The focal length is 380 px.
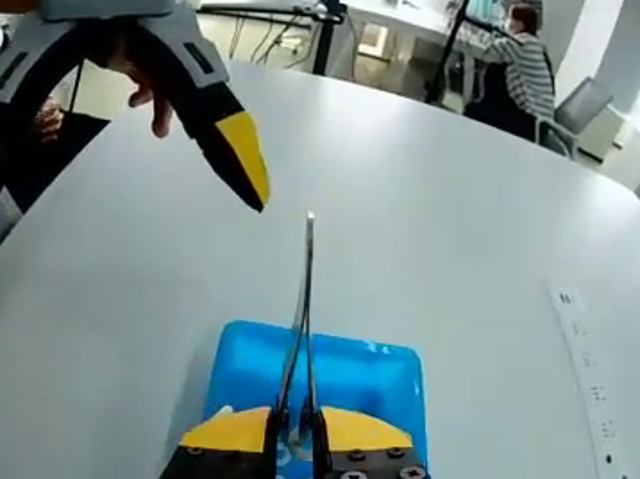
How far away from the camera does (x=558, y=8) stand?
9.208 feet

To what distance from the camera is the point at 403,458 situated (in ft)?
0.256

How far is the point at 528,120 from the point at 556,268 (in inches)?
74.43

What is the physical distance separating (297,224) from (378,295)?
0.348 feet

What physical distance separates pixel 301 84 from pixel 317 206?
1.173 feet

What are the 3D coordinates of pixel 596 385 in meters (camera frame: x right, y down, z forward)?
(0.292, 0.151, 0.296)

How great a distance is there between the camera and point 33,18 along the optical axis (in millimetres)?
133

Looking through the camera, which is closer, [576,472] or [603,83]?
[576,472]

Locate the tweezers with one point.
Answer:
[306,295]

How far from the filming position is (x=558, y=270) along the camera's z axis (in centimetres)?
41.9

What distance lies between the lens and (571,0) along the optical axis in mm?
2724

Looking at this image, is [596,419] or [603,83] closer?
[596,419]

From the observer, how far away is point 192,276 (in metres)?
0.294

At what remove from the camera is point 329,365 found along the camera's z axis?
232 mm

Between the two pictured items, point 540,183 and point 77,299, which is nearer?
point 77,299

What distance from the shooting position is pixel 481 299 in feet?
1.149

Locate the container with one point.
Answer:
[388, 374]

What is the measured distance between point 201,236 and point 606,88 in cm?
215.0

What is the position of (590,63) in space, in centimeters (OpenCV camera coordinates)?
(279.9, -178.5, 281.4)
